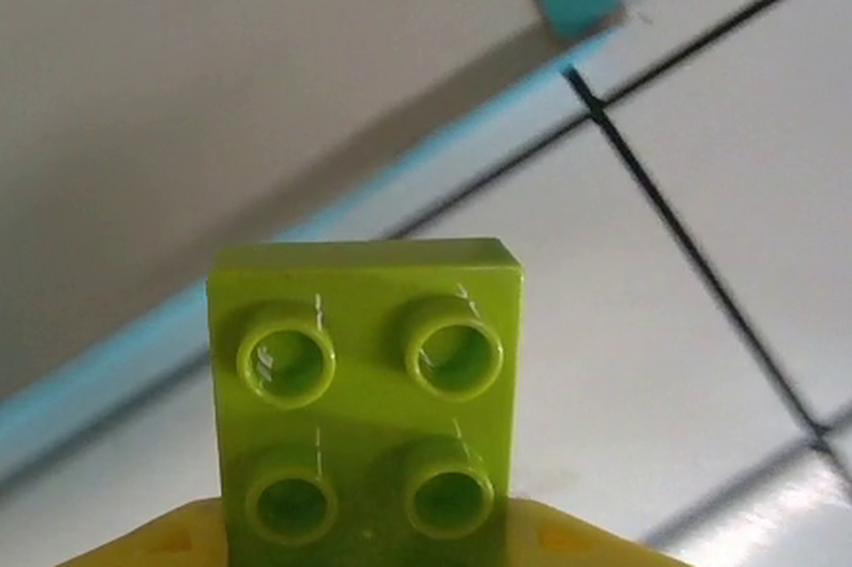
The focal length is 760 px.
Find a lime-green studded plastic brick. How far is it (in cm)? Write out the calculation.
Position in the image: (366, 356)
Opposite edges: (222, 482), (506, 482)
Apparent size = 506 - 222 = 284 px
Physical size ≈ 2.9 cm
Depth = focal length · physical size / apparent size = 760 · 2.9 / 284 = 7.8 cm
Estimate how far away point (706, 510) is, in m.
0.19
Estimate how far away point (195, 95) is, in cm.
20.2
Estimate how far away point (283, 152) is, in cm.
19.9
